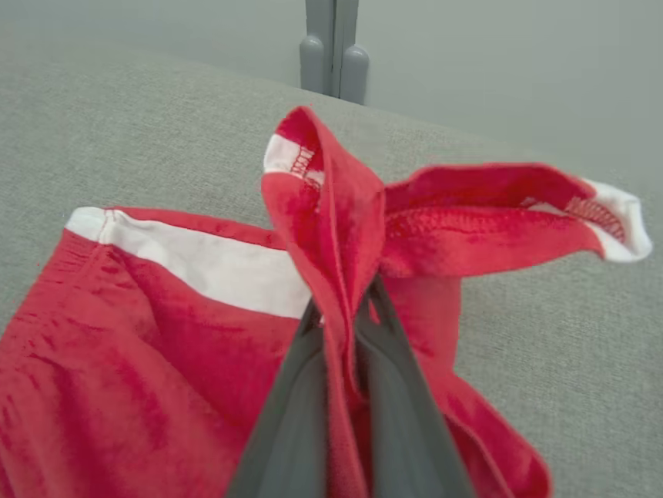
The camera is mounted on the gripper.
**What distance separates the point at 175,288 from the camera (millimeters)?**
186

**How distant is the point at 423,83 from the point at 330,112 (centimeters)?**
34.0

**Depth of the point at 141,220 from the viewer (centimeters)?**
20.4

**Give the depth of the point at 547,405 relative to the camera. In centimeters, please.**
19.1

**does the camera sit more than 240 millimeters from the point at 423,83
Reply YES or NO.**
YES

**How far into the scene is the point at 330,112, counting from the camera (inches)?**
12.2

